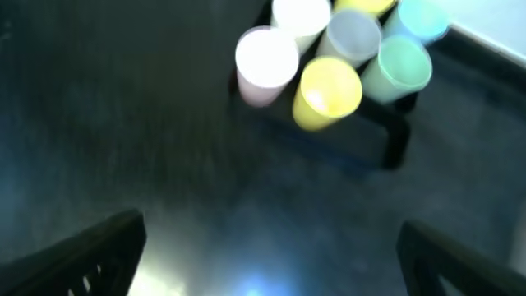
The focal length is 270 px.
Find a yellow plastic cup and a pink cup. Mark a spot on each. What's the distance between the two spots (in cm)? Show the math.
Yellow plastic cup: pixel (327, 99), depth ≈ 35.8 cm
Pink cup: pixel (267, 53), depth ≈ 33.1 cm
Offset in the image plane ≈ 9.6 cm
Depth offset = 35.8 - 33.1 = 2.7 cm
Straight-line distance = √(offset in the image plane² + depth offset²) = √(9.6² + 2.7²) = 10.0 cm
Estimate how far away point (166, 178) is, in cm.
34.0
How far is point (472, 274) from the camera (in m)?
0.060
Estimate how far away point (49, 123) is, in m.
0.337
